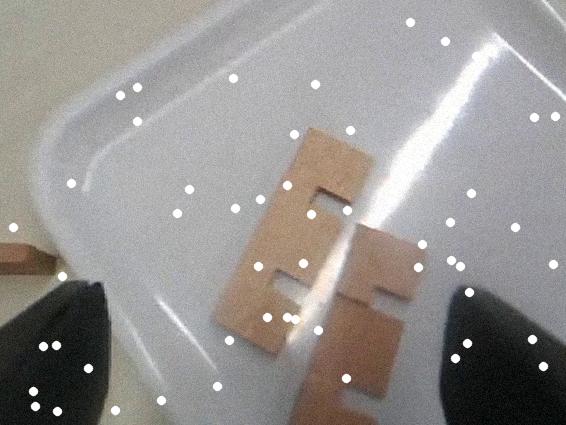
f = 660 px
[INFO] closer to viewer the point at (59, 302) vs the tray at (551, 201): The point at (59, 302)
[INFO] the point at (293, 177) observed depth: 0.23 m
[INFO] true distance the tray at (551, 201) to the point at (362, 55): 0.08 m
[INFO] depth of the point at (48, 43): 0.25 m
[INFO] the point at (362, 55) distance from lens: 0.24 m
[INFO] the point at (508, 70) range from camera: 0.24 m
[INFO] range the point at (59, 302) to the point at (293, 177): 0.14 m
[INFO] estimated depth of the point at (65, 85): 0.25 m
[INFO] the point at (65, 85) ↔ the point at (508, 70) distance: 0.16 m
